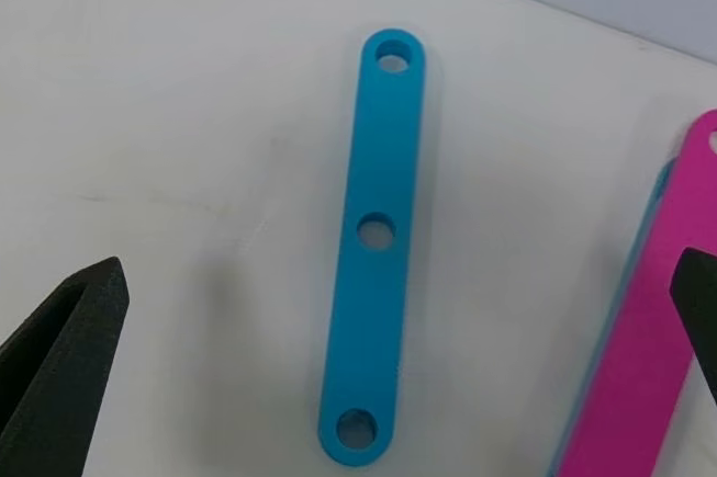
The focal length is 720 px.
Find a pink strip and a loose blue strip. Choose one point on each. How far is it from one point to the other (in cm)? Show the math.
Pink strip: pixel (652, 353), depth: about 17.2 cm
Loose blue strip: pixel (367, 320), depth: about 17.7 cm
Difference in the image plane: about 6.9 cm
Depth difference = 17.7 - 17.2 = 0.5 cm
Straight-line distance = sqrt(difference in the image plane^2 + depth difference^2) = sqrt(6.9^2 + 0.5^2) = 6.9 cm
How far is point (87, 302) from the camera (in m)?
0.111
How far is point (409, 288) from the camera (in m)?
0.188
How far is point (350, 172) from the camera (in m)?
0.188
